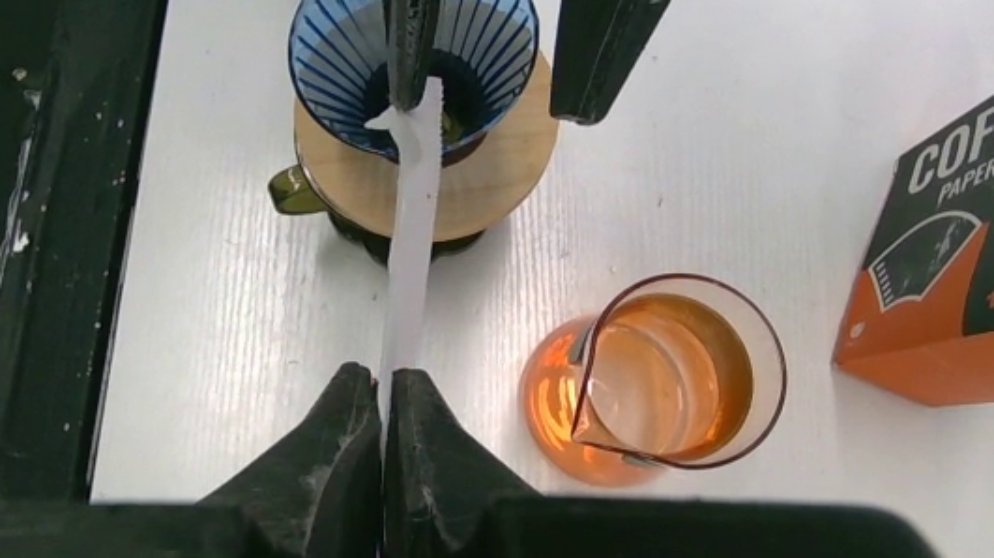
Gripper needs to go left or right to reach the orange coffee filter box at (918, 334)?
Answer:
right
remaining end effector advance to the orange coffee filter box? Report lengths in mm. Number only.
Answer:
114
